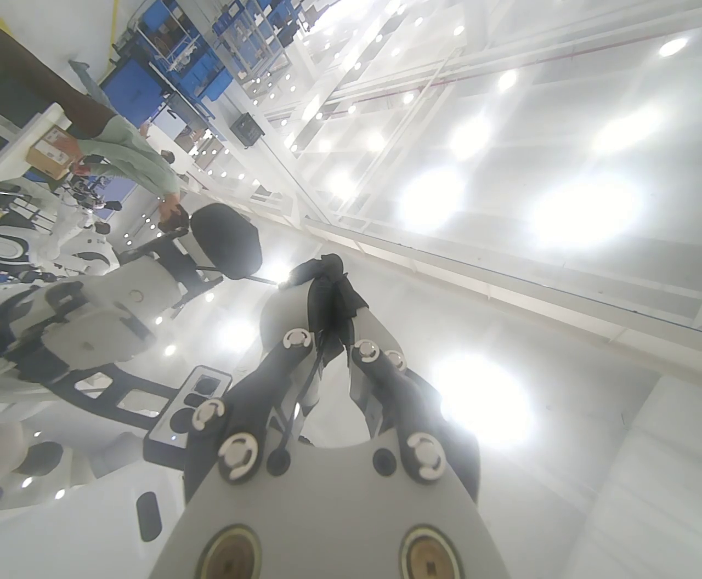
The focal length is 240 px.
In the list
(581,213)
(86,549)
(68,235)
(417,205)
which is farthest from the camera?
(417,205)

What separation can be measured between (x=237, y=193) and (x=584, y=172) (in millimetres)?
6838

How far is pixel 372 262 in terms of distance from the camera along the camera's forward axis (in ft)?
16.847

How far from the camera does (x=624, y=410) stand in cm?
280.6

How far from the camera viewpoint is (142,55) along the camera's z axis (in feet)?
13.762

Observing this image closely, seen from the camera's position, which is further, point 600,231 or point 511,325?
point 511,325

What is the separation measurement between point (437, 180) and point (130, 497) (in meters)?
4.921

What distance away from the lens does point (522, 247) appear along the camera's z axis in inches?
134.31

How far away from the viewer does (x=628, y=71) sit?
310.1 centimetres

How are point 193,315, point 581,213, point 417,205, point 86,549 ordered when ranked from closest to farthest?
1. point 86,549
2. point 581,213
3. point 417,205
4. point 193,315

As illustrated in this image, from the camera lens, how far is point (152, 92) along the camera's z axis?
457.5 centimetres

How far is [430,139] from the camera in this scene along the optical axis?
454.1 cm

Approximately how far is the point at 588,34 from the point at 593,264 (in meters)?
3.219

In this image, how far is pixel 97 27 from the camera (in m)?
3.032

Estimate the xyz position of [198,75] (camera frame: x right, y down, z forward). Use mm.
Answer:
(-2489, -3792, 4367)

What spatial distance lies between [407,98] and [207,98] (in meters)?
3.996

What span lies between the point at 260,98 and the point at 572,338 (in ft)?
24.288

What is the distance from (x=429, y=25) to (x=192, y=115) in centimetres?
514.5

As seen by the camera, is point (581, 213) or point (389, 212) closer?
point (581, 213)

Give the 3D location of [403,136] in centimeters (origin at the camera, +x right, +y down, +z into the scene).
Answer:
(133.4, -303.8, 492.2)

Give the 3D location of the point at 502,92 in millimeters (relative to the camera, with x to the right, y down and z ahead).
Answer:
(2703, -3200, 4006)

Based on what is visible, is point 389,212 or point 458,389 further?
point 389,212

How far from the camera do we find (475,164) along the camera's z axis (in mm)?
3962
